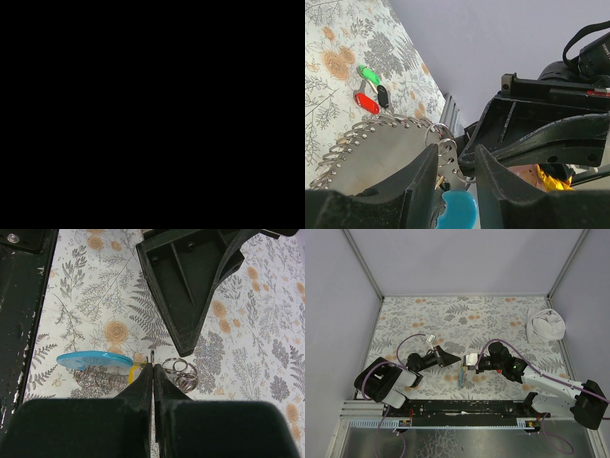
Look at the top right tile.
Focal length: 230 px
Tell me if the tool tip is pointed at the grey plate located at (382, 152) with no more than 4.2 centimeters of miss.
no
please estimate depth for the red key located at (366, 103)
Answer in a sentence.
The distance between the lens and the red key located at (366, 103) is 35.3 centimeters.
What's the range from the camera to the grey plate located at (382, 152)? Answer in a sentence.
From the viewpoint of this photo, the grey plate located at (382, 152) is 18.6 centimeters away.
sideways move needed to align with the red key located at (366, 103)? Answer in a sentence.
Taken left-right from the claw, the red key located at (366, 103) is located 14.0 centimeters to the left.
